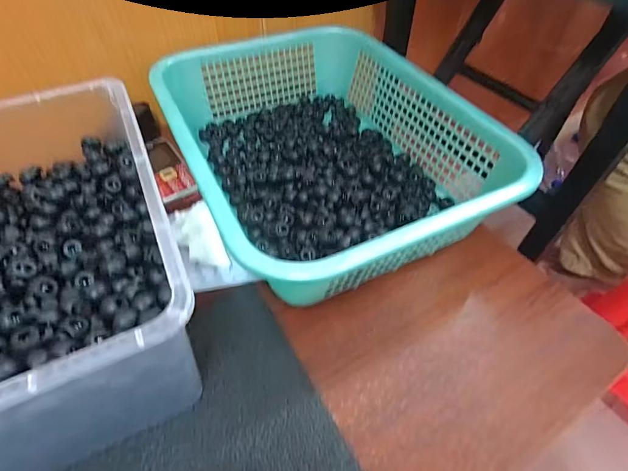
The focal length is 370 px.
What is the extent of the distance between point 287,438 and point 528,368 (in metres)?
0.217

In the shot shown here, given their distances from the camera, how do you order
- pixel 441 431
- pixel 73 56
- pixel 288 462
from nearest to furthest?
1. pixel 288 462
2. pixel 441 431
3. pixel 73 56

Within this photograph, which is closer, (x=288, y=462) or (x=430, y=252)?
(x=288, y=462)

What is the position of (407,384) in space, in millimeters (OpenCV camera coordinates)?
(80, 128, 320)

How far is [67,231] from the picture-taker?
12.68 inches

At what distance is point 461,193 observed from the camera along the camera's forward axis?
42.9cm

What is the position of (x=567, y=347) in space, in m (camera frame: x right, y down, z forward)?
(0.229, 0.102, 0.337)

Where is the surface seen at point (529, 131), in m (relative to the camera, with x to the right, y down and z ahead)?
(0.281, -0.136, 0.488)

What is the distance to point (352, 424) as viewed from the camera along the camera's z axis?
0.963 ft

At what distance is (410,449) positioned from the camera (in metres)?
0.290

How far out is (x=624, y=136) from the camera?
0.370 meters

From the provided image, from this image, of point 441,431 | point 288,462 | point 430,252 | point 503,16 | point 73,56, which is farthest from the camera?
point 503,16

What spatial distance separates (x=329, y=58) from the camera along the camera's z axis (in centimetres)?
54.6

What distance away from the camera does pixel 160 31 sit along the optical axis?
1.571ft

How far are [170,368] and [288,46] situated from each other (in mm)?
460

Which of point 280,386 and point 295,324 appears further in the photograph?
point 295,324

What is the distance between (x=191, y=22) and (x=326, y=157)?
25.9 centimetres

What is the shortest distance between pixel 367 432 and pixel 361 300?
0.377ft

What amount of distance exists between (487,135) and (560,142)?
133 mm

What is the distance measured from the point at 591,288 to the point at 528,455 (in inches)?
26.24

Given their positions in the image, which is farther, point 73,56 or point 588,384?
point 73,56

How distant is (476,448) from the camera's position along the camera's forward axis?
0.290 meters

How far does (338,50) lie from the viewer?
537mm
